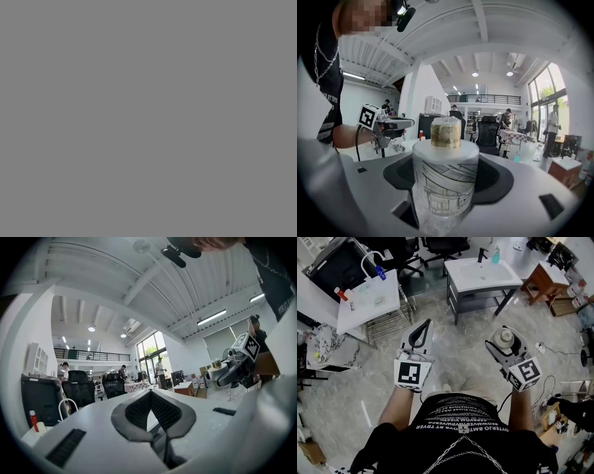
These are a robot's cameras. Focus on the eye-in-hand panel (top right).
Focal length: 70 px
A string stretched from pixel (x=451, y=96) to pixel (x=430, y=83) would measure 4.64m.
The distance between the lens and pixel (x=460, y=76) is 6.92m.
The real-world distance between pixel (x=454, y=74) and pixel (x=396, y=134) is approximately 8.61m.
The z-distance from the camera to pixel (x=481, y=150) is 1.20m.
